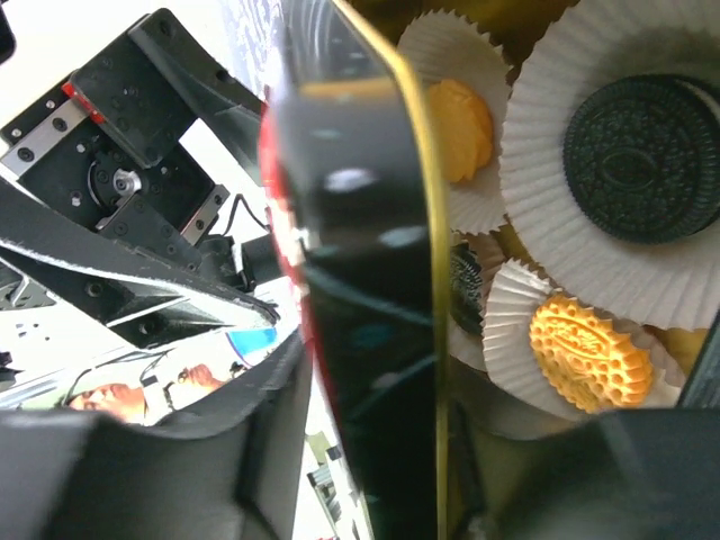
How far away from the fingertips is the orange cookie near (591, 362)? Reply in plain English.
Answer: Straight-line range from the fingertips to the orange cookie near (591, 362): 8.5 cm.
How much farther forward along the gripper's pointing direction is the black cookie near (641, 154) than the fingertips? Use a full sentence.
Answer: Along the tool axis, the black cookie near (641, 154) sits beyond the tool tip by 1.9 cm.
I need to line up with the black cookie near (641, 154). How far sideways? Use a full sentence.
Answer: The TCP must translate sideways to align with the black cookie near (641, 154), by 7.7 cm right.
